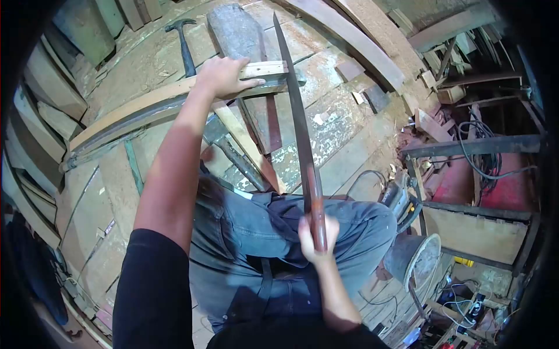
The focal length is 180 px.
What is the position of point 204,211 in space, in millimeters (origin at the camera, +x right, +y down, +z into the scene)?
(-129, 59, 296)

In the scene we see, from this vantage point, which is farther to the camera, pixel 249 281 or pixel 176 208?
pixel 249 281

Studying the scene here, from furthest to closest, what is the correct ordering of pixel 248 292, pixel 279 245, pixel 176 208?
pixel 279 245 → pixel 248 292 → pixel 176 208

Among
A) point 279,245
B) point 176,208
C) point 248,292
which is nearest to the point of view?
point 176,208

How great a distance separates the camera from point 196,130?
0.786 ft

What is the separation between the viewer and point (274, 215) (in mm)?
440

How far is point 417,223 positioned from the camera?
658mm

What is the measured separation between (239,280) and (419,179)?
792 mm

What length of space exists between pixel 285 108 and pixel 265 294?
1.508 ft

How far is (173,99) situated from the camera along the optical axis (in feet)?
1.089

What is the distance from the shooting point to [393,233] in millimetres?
395

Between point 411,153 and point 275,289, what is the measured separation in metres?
0.699

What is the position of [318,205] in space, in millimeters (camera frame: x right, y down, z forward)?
(69, 44, 292)

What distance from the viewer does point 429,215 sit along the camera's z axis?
60.1 centimetres

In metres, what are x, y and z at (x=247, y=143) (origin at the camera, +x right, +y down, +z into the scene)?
(-0.085, -0.098, 0.496)

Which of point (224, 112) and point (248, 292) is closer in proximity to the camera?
point (248, 292)

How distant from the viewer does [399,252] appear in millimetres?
570

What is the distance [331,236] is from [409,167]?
0.606 metres

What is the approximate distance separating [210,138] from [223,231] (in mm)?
270

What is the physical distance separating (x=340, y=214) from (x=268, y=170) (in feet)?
0.776

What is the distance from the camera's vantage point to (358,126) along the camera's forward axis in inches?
23.59

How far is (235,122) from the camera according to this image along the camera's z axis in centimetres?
47.8
